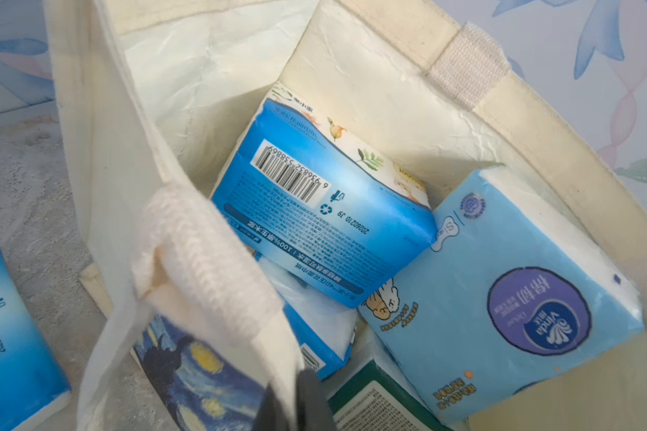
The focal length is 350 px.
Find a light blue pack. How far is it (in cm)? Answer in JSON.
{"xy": [515, 302], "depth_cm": 19.6}
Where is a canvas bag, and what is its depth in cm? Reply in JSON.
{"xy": [182, 21], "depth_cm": 13.6}
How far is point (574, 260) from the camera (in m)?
0.182
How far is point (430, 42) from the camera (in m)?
0.206
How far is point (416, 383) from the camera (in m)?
0.243
